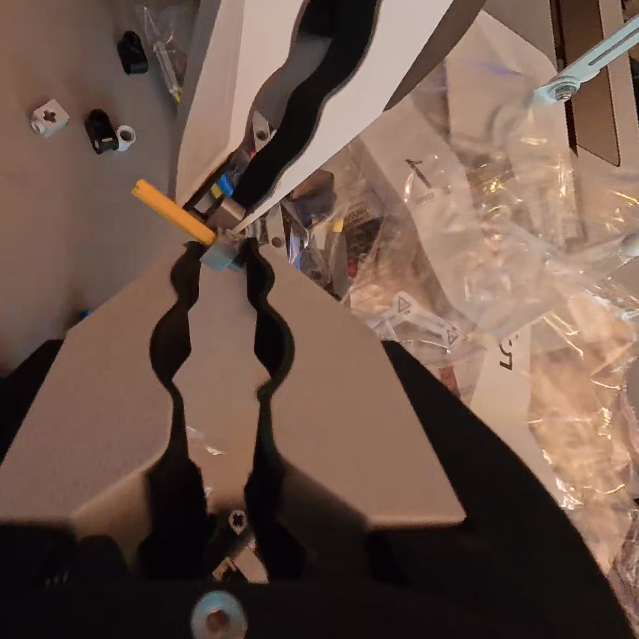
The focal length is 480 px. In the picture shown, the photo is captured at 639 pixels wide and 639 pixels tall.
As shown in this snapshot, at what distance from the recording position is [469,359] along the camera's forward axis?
27.3cm

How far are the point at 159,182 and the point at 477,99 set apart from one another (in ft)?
0.865

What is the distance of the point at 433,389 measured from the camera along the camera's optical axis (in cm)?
9.1

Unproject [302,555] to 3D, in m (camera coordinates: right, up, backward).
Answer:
(-0.010, -0.089, -0.190)

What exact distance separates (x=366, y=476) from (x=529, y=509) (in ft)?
0.070

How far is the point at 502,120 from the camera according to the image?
1.205 feet

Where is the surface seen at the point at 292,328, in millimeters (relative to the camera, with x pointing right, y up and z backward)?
(-7, -1, -99)

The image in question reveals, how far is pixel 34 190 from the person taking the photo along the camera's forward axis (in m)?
0.152

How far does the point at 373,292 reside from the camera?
0.239 m

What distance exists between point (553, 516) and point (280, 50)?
0.376 ft

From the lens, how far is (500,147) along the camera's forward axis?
1.105 feet

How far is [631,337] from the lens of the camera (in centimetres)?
34.9

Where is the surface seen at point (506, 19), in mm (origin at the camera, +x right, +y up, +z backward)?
(145, 247, -415)

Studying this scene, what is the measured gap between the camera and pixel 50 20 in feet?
0.525

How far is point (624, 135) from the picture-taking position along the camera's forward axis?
55.8cm
